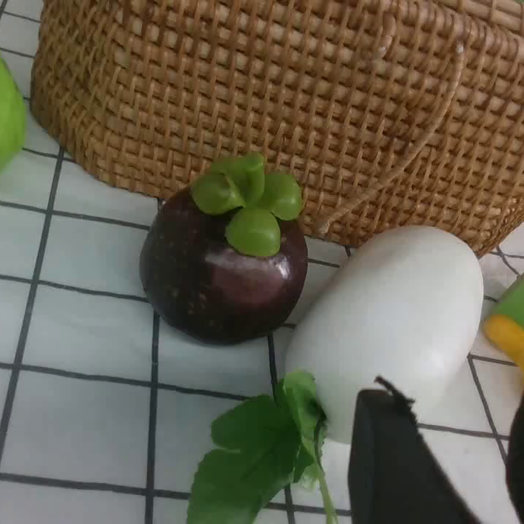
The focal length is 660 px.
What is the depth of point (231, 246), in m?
0.220
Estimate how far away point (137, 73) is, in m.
0.264
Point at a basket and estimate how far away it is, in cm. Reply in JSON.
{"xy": [427, 104], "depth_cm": 26.9}
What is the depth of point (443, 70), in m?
0.258
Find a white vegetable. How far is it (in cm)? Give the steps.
Position in the image: (388, 326)
Edges: (326, 289), (451, 379)
Apparent size = √((451 − 326)² + (379 − 289)²) = 154 px
Physical size ≈ 5.1 cm
Distance from the camera = focal length × physical size ÷ apparent size = 660 × 5.1 ÷ 154 = 21.9 cm
